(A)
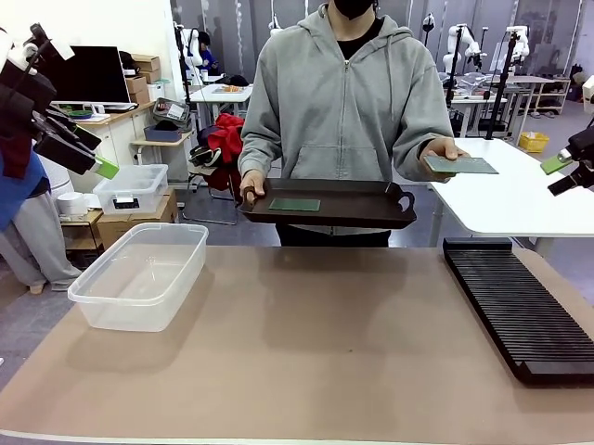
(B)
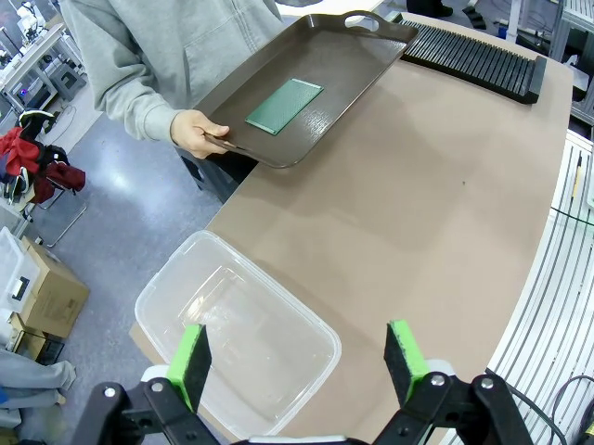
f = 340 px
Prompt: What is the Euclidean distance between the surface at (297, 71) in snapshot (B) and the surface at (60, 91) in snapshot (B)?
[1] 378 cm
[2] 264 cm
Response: 1

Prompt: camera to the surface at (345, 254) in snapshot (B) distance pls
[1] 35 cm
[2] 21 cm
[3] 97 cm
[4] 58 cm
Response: 4

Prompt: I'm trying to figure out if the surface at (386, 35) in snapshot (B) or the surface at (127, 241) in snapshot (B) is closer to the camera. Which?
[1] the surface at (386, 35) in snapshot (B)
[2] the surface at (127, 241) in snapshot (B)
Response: 1

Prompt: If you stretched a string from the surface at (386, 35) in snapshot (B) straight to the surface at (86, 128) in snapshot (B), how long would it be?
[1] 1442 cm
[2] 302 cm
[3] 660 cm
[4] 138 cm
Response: 2

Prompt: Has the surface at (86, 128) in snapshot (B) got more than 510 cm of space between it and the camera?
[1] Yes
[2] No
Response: 2

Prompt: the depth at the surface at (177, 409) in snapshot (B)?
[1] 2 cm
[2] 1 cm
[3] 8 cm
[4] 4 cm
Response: 3

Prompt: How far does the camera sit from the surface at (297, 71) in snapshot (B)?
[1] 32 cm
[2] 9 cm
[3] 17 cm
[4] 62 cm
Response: 4

